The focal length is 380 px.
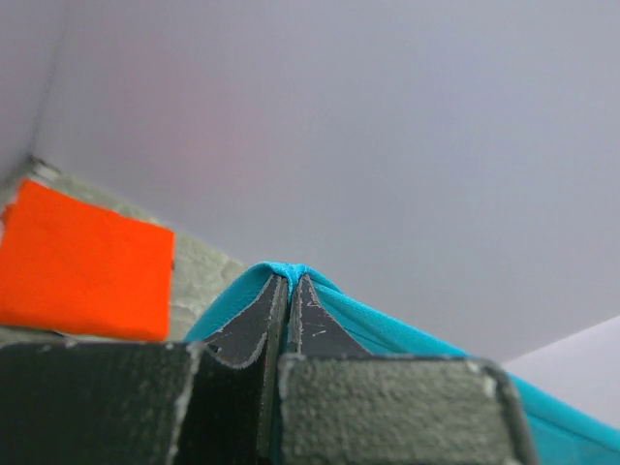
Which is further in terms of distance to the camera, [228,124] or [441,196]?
[441,196]

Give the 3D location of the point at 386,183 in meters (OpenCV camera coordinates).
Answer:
(0.136, -0.090, 0.667)

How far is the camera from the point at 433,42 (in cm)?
50.6

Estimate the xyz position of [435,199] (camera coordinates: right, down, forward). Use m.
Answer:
(0.228, -0.065, 0.681)

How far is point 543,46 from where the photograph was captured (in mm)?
495

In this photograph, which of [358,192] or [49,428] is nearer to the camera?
[49,428]

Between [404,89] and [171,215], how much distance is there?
491 mm

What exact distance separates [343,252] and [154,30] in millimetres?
505

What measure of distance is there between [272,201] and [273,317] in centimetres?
62.3

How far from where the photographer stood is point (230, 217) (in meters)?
0.746

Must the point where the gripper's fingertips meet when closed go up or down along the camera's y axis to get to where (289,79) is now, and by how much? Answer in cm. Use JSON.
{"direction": "up", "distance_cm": 24.6}

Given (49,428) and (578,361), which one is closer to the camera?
(49,428)

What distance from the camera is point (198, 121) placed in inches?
24.13

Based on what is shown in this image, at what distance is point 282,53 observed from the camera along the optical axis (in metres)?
0.532

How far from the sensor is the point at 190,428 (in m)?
0.036

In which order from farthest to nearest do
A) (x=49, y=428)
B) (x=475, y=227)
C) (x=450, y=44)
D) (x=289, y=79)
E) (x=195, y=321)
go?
1. (x=475, y=227)
2. (x=195, y=321)
3. (x=289, y=79)
4. (x=450, y=44)
5. (x=49, y=428)

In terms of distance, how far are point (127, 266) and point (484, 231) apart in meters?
0.625

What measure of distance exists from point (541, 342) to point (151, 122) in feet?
3.334

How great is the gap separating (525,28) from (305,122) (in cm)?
32.0

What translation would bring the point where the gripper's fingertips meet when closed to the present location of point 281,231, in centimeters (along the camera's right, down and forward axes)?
(-4.8, -2.6, 61.1)

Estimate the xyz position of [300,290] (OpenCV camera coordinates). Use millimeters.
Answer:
(-2, 18, 121)

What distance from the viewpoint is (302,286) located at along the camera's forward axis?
0.411ft

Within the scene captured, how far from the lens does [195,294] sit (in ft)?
2.295

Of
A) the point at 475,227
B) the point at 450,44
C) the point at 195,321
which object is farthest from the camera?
the point at 475,227

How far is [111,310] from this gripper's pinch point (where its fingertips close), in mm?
437

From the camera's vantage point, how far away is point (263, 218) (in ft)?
2.433

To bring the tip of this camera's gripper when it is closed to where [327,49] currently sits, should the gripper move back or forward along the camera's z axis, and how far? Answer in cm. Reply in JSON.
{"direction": "forward", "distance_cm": 37.5}
